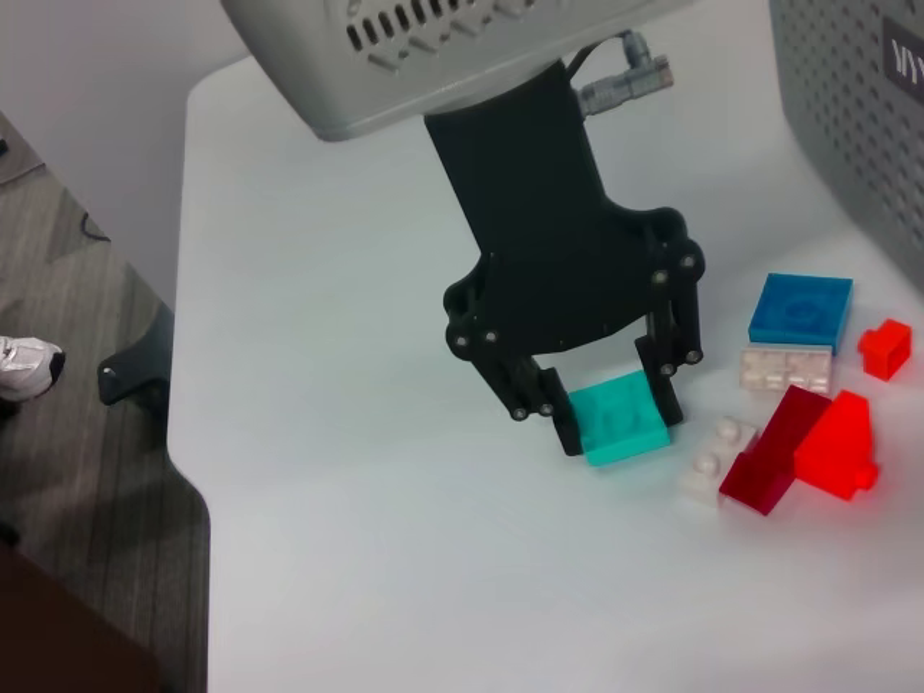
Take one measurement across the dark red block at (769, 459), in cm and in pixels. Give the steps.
Physical size ≈ 4.8 cm
Endpoints: (744, 504), (810, 391)
Size in the image = sqrt((810 - 744)^2 + (504 - 391)^2) = 131 px
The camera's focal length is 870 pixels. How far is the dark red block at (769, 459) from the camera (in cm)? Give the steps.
Distance = focal length * physical size / size in the image = 870 * 4.8 / 131 = 31.9 cm
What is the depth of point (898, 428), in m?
0.30
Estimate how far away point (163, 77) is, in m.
0.65
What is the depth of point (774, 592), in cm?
28.3
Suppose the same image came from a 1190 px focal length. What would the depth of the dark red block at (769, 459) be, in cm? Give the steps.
Distance = focal length * physical size / size in the image = 1190 * 4.8 / 131 = 43.6 cm
